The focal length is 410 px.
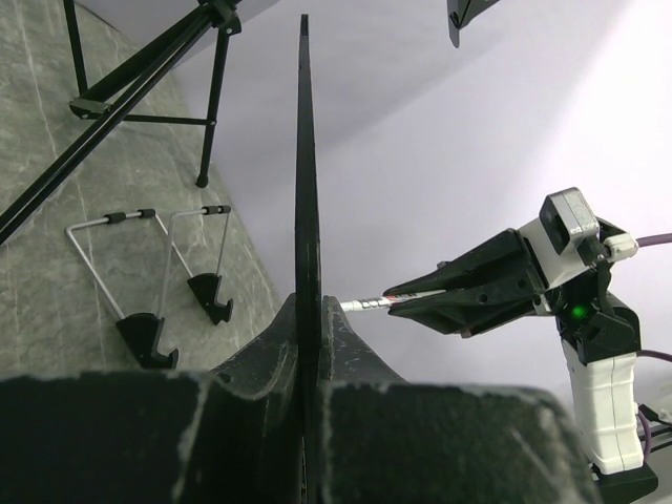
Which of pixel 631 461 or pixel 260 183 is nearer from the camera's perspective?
pixel 631 461

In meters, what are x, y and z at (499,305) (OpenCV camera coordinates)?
(0.139, 0.042, 0.345)

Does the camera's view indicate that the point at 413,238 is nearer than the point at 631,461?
No

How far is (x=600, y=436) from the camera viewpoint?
0.454m

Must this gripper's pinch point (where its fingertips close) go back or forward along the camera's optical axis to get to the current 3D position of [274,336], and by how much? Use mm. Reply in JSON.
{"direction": "back", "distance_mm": 49}

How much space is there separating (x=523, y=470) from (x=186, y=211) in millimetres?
605

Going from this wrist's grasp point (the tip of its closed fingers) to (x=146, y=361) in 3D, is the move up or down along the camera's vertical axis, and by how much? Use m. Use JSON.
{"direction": "down", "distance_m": 0.086}

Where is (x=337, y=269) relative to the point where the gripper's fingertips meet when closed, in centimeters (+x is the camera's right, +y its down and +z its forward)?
(1.2, 1.2, 67.7)

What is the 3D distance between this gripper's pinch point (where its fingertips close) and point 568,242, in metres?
0.247

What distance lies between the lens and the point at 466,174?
775 mm

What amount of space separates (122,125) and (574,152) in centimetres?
75.3

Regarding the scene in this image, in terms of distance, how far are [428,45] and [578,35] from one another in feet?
0.859

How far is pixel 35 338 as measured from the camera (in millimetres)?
312

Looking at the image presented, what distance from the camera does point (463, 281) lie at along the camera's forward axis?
368 millimetres

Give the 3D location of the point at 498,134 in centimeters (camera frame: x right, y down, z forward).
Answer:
(30.5, -22.3, 76.1)

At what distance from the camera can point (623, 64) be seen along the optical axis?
0.721m

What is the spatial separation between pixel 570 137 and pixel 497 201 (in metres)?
0.171

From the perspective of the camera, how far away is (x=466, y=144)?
2.528ft

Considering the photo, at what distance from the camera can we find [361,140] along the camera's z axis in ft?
2.619

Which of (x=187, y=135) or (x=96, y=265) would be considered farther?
(x=187, y=135)

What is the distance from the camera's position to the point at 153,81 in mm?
364

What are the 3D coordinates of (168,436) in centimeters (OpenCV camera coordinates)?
(-1.3, 1.4, 3.2)

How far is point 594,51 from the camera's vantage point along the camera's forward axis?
2.381ft

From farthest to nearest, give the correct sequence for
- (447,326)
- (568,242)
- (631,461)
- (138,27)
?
(138,27)
(631,461)
(447,326)
(568,242)

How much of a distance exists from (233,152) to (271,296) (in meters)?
0.306

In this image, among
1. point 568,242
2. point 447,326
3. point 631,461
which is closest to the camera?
point 568,242

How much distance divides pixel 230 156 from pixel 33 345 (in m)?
0.596
